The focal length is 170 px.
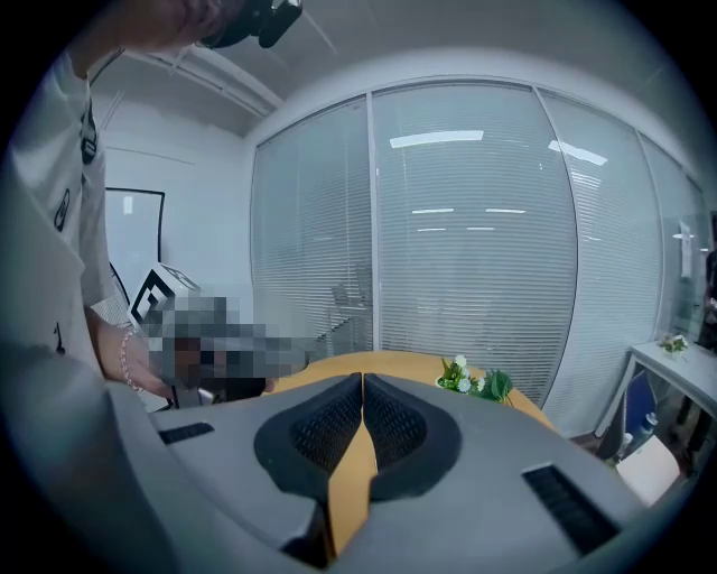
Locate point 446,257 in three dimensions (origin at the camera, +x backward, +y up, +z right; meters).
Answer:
(-0.791, 0.161, 0.432)

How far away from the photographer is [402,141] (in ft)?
2.575

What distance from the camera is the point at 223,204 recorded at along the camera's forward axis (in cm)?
123.4

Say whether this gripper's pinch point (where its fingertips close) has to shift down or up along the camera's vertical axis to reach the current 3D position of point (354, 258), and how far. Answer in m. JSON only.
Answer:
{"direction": "up", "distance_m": 0.235}

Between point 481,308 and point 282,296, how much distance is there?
1296 mm

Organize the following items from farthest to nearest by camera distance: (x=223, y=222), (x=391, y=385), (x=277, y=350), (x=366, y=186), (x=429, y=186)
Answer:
(x=223, y=222) > (x=366, y=186) > (x=429, y=186) > (x=277, y=350) > (x=391, y=385)

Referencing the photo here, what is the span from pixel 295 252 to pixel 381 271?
0.636 meters

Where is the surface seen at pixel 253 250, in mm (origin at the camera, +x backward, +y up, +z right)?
(-1317, 339, -929)

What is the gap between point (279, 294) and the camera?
4.076 ft

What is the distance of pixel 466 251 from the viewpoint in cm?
74.9

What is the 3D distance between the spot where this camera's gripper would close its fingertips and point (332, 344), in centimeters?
106.5

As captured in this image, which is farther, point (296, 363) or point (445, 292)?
point (445, 292)

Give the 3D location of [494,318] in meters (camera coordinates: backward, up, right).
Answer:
(-0.720, -0.149, 0.678)

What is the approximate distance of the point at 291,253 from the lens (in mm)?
1155

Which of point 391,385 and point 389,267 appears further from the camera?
point 389,267

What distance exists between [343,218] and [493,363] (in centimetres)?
119.2

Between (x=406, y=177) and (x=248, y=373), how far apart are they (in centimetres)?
103.2

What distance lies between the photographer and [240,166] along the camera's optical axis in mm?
1291

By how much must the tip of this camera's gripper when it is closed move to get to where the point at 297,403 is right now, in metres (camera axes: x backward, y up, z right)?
(0.042, 0.002, -0.021)

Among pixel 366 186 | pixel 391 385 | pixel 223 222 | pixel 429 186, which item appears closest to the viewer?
pixel 391 385

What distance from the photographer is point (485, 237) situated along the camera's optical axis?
2.307 feet

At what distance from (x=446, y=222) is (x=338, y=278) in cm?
68.1

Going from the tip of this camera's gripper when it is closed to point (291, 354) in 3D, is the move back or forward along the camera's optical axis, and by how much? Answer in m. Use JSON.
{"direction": "forward", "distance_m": 0.047}

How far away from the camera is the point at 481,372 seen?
61.0 cm

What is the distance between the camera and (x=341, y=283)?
1.031 meters

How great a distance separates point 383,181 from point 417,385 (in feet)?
3.378

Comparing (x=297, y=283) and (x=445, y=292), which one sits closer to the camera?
(x=445, y=292)
